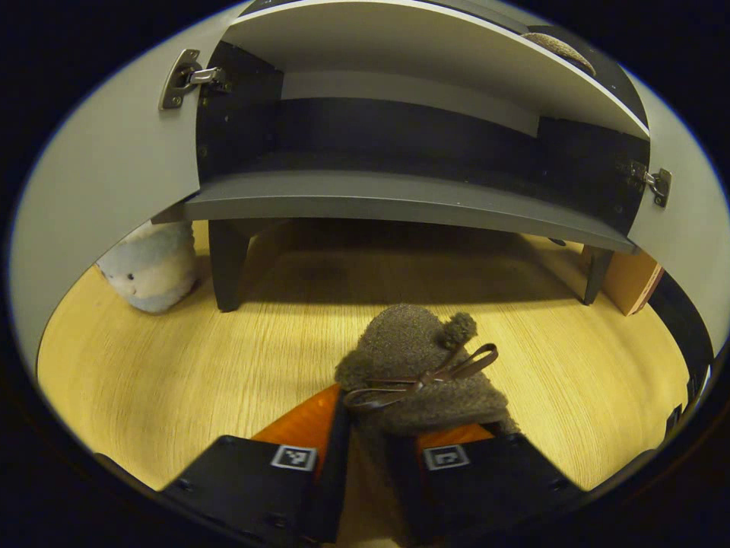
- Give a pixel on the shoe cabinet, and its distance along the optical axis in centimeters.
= x=386, y=198, 11.8 centimeters
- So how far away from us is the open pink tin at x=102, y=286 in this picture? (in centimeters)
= Not in this picture.
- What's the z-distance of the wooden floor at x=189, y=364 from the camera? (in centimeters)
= 14.2
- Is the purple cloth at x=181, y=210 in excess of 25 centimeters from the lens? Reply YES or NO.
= Purple cloth not visible.
